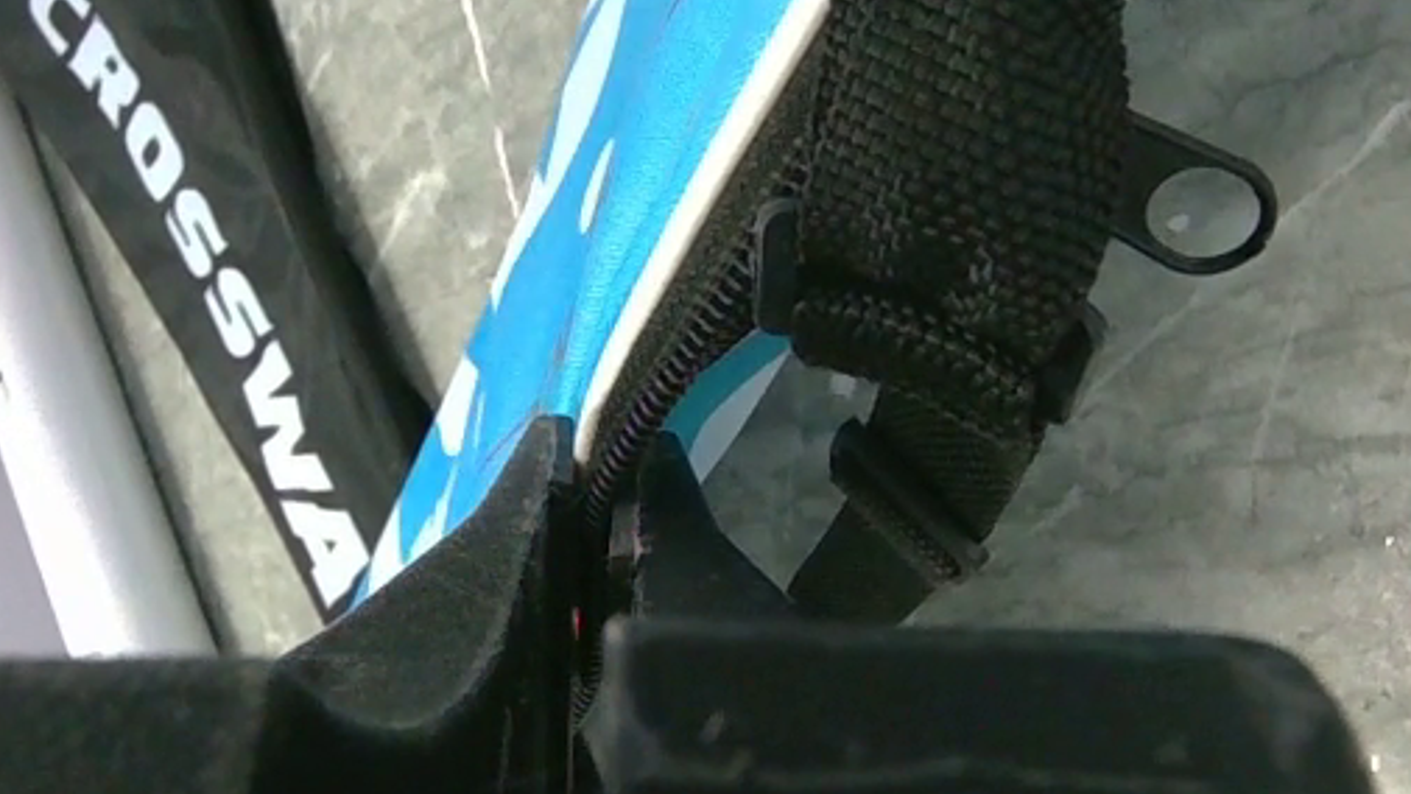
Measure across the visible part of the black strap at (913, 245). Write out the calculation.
Actual size ≈ 2.6 cm
Edge pixels: (797, 238), (1098, 258)
Size in the image = √((1098 − 797)² + (258 − 238)²) = 302 px
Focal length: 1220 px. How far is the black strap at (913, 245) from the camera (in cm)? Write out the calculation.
Depth = focal length × actual size / size in the image = 1220 × 2.6 / 302 = 10.5 cm
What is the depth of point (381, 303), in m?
0.463
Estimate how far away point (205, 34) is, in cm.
48.1
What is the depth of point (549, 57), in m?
0.373
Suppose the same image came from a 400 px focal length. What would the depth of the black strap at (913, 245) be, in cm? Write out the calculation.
Depth = focal length × actual size / size in the image = 400 × 2.6 / 302 = 3.4 cm
